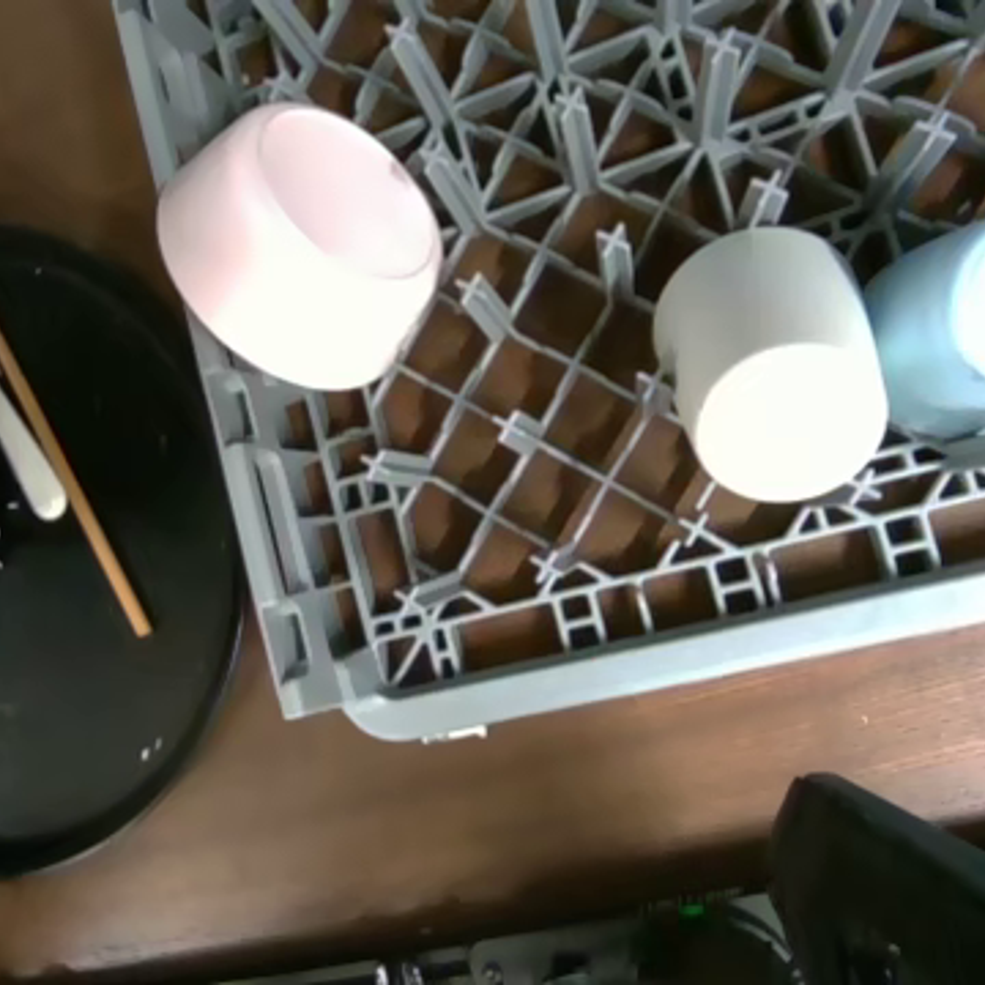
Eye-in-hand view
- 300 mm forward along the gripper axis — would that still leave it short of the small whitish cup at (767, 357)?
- no
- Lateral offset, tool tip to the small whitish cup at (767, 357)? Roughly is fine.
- right by 0.12 m
